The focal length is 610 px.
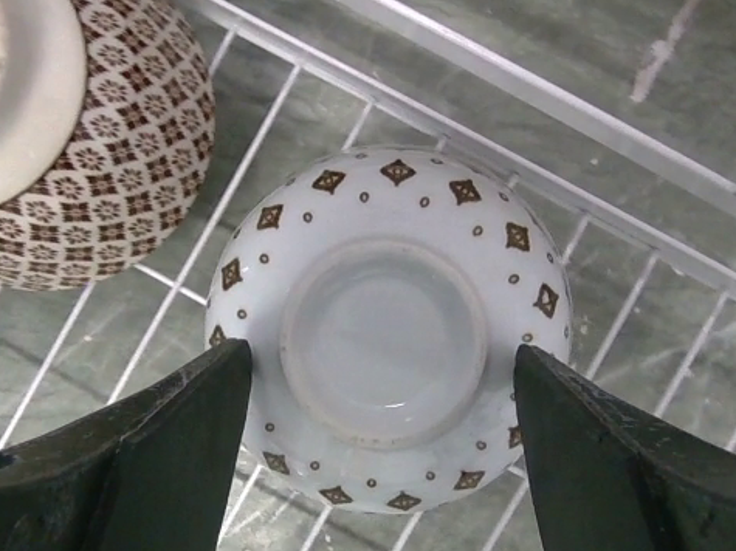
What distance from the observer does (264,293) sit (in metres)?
0.153

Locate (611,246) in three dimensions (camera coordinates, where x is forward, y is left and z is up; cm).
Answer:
(23.8, -9.7, 1.1)

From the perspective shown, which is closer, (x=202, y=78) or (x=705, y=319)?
(x=202, y=78)

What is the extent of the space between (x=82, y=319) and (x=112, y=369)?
0.92 inches

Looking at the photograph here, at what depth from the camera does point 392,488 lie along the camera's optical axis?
154 mm

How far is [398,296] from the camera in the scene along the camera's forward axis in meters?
0.144

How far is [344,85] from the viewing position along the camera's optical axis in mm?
239

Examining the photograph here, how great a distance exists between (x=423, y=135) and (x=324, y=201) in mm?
102

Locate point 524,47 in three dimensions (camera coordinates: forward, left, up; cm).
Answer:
(24.1, -6.3, 9.1)

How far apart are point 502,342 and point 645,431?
0.057 m

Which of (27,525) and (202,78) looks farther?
(202,78)

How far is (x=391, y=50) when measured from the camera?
243 millimetres

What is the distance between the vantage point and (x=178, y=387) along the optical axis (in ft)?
0.371

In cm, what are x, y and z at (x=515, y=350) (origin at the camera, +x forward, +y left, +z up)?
(14.9, -3.6, -1.9)

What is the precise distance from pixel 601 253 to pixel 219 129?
0.161 meters

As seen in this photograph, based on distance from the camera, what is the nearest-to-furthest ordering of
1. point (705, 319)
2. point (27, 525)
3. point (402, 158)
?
point (27, 525)
point (402, 158)
point (705, 319)

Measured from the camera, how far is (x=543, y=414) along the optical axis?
0.111 m

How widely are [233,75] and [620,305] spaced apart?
180 millimetres

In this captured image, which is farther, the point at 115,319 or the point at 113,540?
the point at 115,319

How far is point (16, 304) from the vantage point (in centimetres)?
25.0

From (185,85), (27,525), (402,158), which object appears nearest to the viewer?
(27,525)

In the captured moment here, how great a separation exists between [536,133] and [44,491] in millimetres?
217

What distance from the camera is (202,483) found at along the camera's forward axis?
11.5 centimetres
